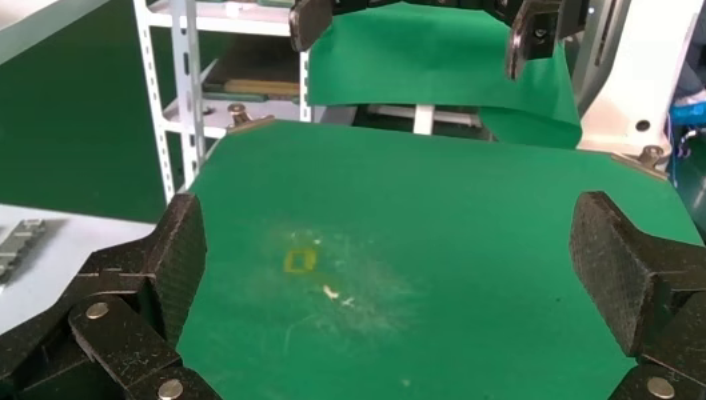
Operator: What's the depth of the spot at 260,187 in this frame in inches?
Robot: 27.6 inches.
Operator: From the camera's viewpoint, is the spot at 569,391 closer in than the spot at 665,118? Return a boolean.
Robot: True
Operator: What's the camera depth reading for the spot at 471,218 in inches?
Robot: 26.7 inches.
